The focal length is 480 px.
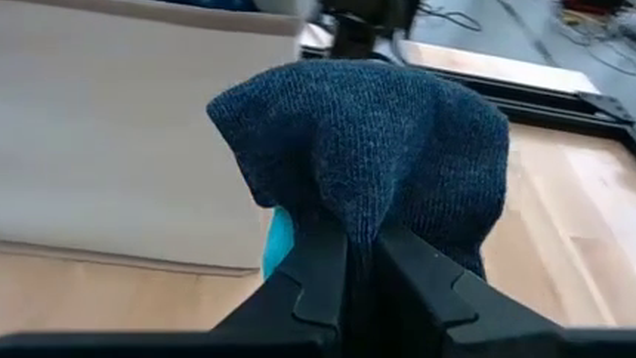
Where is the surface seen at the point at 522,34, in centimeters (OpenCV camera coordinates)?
(152.9, -108.1, 359.0)

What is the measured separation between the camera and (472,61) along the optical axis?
0.743 metres

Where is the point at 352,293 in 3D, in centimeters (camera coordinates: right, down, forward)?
(0.6, 2.1, 8.9)

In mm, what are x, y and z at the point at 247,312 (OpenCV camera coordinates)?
(-9, 17, 63)

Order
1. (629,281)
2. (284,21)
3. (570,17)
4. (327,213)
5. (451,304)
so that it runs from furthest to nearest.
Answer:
(570,17)
(629,281)
(284,21)
(327,213)
(451,304)

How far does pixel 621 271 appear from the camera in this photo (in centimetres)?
44.6

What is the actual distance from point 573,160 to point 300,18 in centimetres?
46.4

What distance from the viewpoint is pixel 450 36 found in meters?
3.292

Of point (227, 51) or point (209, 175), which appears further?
point (209, 175)

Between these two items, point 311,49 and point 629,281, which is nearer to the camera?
point 629,281

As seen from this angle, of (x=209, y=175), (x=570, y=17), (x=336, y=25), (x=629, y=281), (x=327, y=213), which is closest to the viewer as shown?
(x=327, y=213)

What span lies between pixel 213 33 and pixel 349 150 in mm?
166

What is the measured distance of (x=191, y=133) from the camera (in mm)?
277

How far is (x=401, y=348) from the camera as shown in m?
0.078

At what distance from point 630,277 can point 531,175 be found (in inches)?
5.53

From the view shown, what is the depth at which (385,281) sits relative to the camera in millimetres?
85

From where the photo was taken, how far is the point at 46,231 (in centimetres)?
33.1

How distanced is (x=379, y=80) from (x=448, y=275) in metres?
0.046

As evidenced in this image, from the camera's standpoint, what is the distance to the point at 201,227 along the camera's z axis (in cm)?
32.9

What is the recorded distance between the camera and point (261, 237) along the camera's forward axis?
336 millimetres

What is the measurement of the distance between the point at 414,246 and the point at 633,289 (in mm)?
439

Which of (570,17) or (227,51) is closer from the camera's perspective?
(227,51)

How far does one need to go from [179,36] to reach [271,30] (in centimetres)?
4.6
